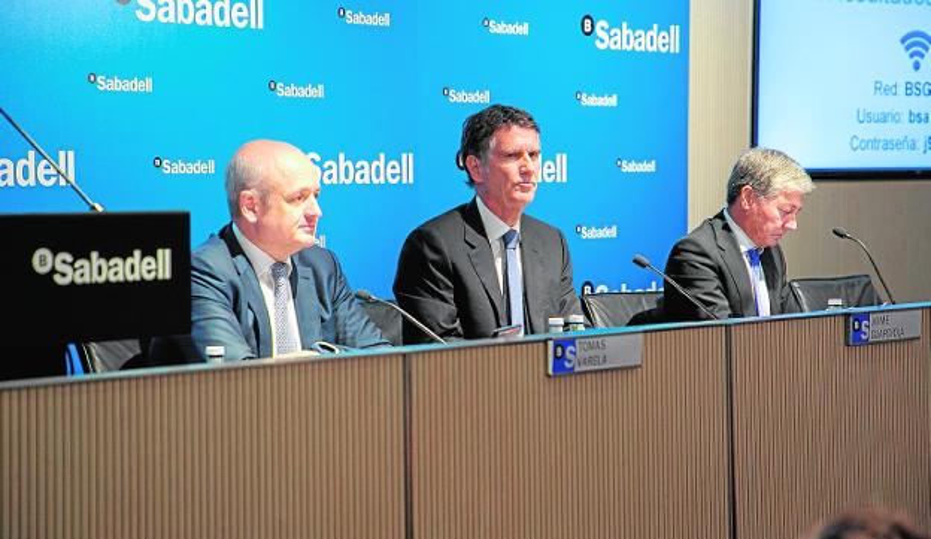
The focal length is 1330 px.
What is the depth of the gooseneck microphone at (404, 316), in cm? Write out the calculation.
Opposite edges: (358, 291), (447, 342)
Real span parallel to the image plane: about 24.9 cm
Apparent span = sqrt((447 - 358)^2 + (342 - 291)^2) = 103 px
Depth = focal length * real span / apparent span = 1330 * 24.9 / 103 = 321.5 cm
